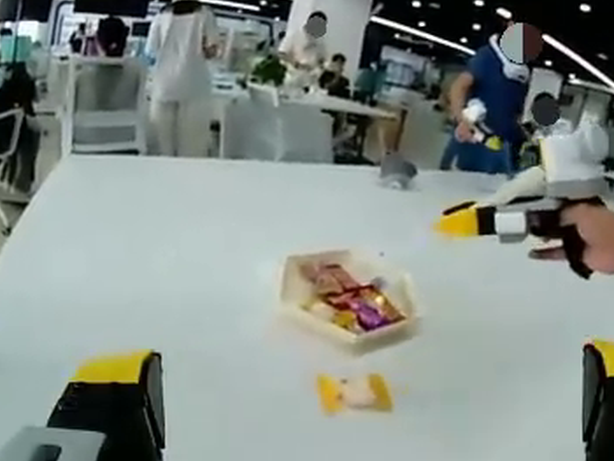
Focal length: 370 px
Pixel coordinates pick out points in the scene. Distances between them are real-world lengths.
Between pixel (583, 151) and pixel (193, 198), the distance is 0.73 m.
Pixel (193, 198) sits 0.80 m from the camera.
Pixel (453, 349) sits 0.46 m from the camera.
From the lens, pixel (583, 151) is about 0.28 m away.
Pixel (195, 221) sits 0.70 m from the camera.
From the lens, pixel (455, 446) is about 0.32 m away.
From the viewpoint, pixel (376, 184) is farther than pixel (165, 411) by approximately 0.78 m.
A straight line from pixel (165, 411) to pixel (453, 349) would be 0.37 m long.
